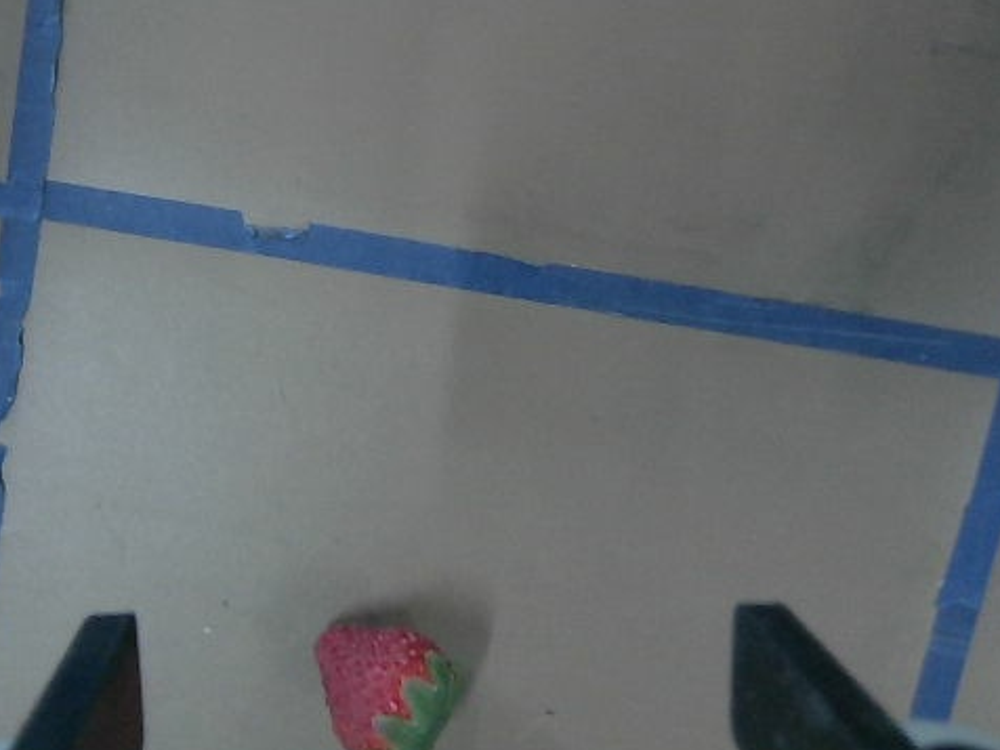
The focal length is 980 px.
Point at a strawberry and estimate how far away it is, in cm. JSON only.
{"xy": [391, 685], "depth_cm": 22.4}
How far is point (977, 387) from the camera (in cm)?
23.2
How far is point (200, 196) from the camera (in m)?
0.24
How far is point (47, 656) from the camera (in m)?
0.26
